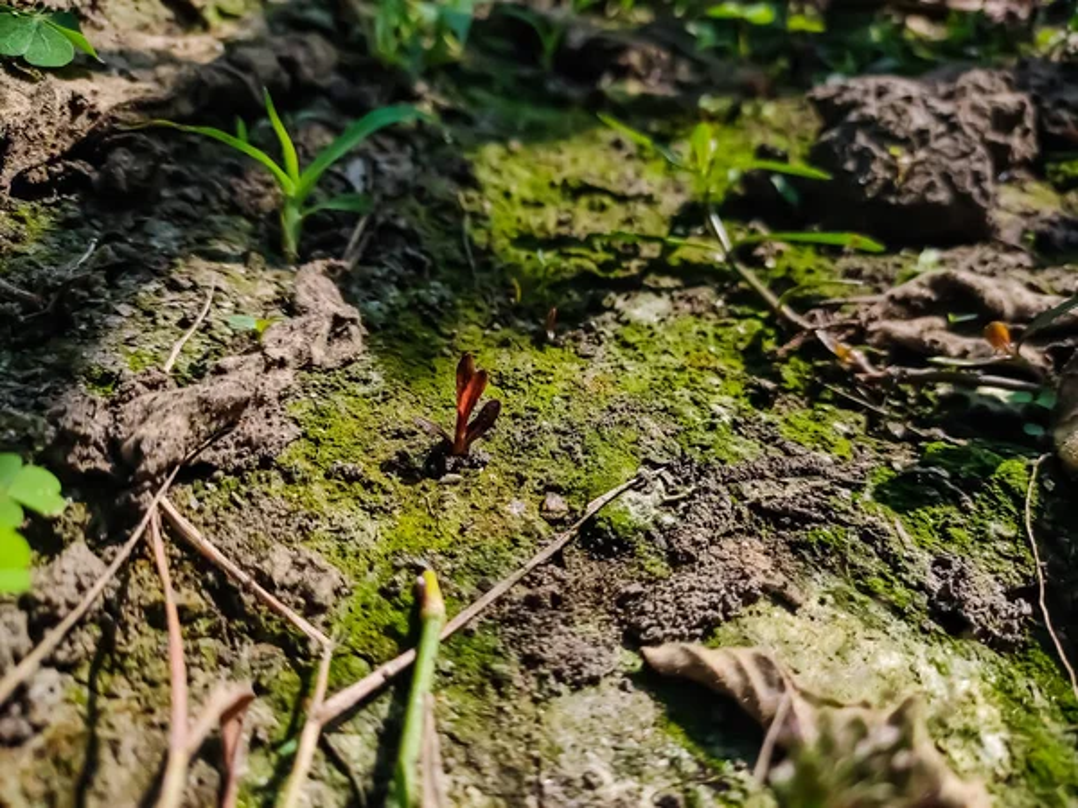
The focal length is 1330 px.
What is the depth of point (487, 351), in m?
0.338
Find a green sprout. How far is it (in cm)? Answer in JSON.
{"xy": [311, 173], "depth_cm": 34.5}
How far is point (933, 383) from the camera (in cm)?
34.2
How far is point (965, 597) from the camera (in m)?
0.285
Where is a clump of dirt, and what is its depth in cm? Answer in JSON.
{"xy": [216, 399], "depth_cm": 29.2}
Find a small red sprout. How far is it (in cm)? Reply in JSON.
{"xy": [464, 410], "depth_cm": 30.0}
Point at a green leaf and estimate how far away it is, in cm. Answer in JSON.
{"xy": [820, 239], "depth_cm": 36.6}
